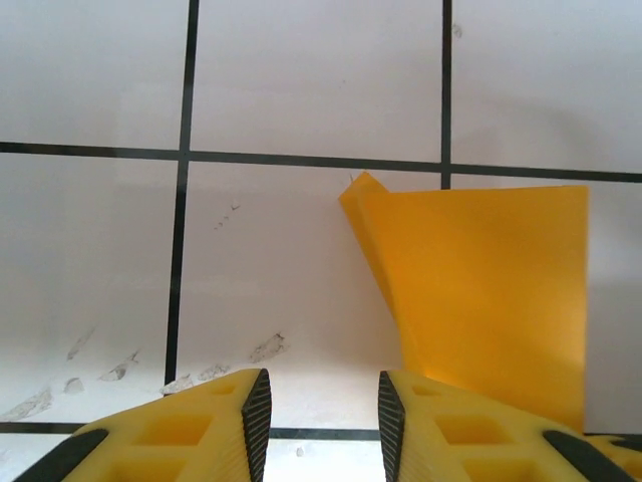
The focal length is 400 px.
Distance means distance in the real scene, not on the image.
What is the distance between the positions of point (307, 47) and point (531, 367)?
0.147 meters

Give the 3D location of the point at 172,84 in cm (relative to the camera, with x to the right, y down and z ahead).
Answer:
(-5.6, -6.0, 15.0)

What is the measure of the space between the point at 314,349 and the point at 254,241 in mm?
45

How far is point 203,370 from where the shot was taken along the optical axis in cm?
14.3

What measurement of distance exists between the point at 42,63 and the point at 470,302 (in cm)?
18.4

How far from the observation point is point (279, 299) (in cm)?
14.6

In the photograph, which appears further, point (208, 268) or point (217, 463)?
point (208, 268)

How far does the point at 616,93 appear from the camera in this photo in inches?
6.20

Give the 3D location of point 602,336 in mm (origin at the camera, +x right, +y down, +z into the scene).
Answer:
(108, 36, 150)

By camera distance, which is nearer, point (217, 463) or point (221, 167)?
point (217, 463)

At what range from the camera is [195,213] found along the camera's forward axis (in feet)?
0.482

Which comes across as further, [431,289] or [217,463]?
[431,289]

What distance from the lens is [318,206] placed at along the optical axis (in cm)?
14.9

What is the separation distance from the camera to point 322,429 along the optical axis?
14.3 cm

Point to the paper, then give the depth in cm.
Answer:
(492,292), 14.7 cm

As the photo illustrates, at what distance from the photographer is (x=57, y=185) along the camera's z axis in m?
0.145

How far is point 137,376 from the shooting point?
0.465 ft

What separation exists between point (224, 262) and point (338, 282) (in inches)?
1.68
